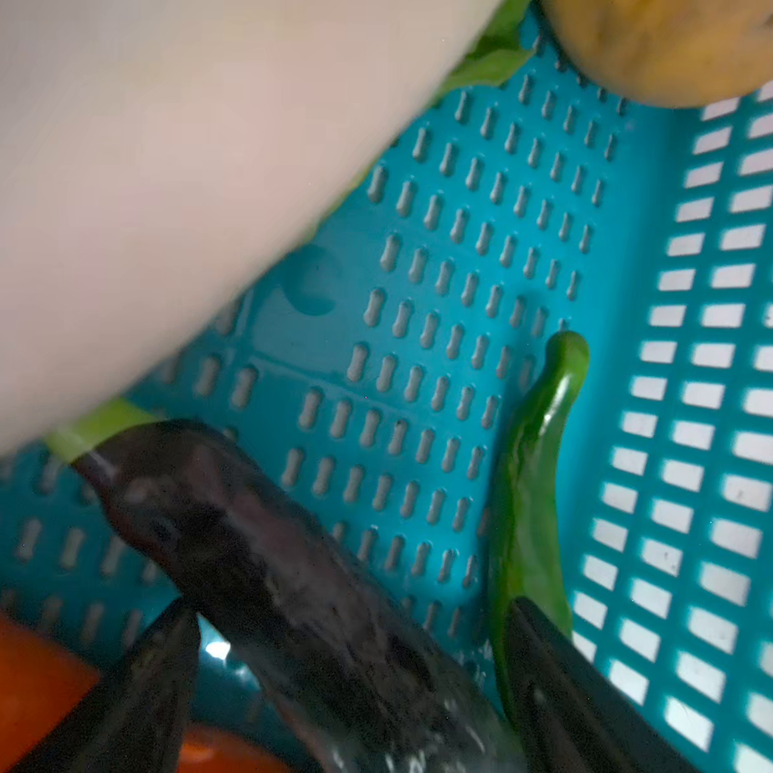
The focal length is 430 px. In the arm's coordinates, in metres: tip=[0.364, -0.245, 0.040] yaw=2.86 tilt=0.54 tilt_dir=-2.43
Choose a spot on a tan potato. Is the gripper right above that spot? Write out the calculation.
Tan potato: pixel (666, 52)
Going straight down, the gripper lands at: (346, 629)
Error right in the picture ≈ 0.084 m
Error up in the picture ≈ 0.128 m
Picture right, in the arm's axes = (cos(yaw), sin(yaw)) = (cos(2.86), sin(2.86)) = (-0.961, 0.278)
Picture up, in the arm's axes = (-sin(yaw), cos(yaw)) = (-0.278, -0.961)
Move = error right × picture right + error up × picture up = 0.084 × (-0.961, 0.278) + 0.128 × (-0.278, -0.961) = (-0.116, -0.100) m
Goal = tip + move = (0.364, -0.245) + (-0.116, -0.100) = (0.248, -0.345) m
Length of the move = √((-0.116)² + (-0.100)²) = 0.153 m
Lined up (within 0.02 m)? 0.153 ≥ 0.02, so no
